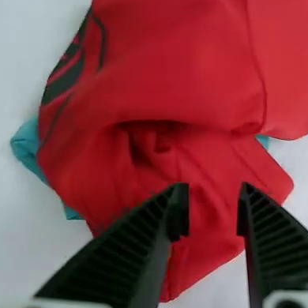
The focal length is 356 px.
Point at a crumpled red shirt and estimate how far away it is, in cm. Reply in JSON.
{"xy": [189, 88], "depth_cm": 17.1}
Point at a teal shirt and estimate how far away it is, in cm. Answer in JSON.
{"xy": [23, 144], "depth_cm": 23.8}
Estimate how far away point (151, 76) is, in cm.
17.2
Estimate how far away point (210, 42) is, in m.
0.180
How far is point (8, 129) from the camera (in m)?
0.277
